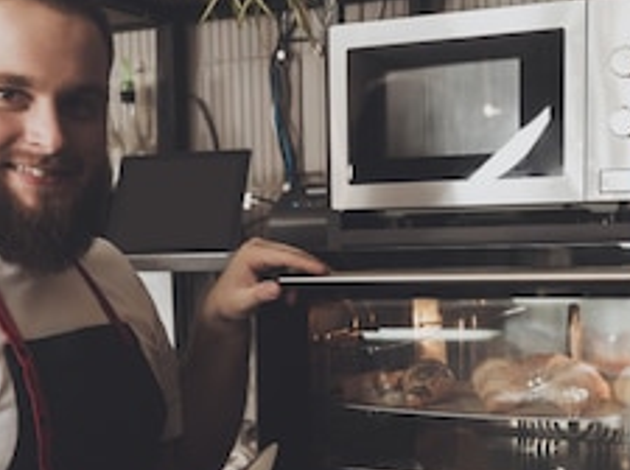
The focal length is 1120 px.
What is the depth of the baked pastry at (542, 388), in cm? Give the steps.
Edges: (472, 385), (610, 385)
Actual size ≈ 23.1 cm
Size in pixels = 610 - 472 = 138 px
Distance from the camera = focal length * actual size / size in pixels = 1120 * 23.1 / 138 = 187.5 cm
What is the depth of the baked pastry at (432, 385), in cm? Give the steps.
Edges: (400, 382), (457, 382)
Actual size ≈ 9.9 cm
Size in pixels = 457 - 400 = 57 px
Distance from the camera = focal length * actual size / size in pixels = 1120 * 9.9 / 57 = 194.5 cm
